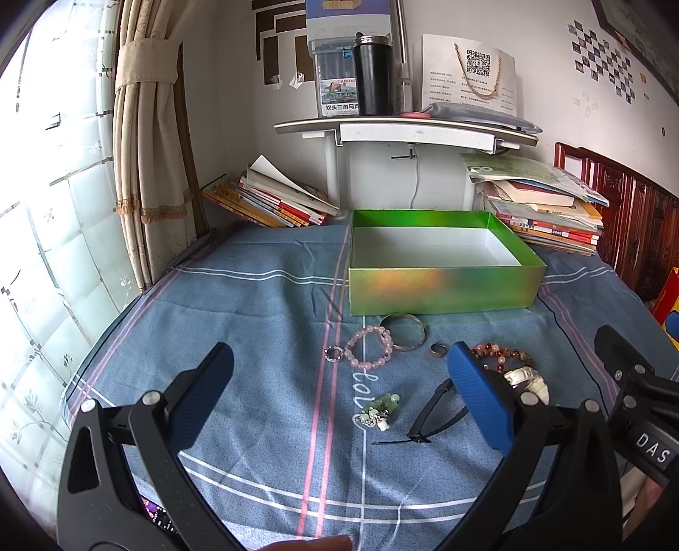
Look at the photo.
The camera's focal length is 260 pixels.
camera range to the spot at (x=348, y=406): 8.9 inches
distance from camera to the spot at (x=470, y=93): 16.2 inches
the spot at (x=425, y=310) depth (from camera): 12.7 inches
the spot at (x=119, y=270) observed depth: 16.5 inches
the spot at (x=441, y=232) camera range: 18.6 inches
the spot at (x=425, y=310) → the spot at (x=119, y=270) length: 23.6 inches
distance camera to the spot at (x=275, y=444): 7.5 inches
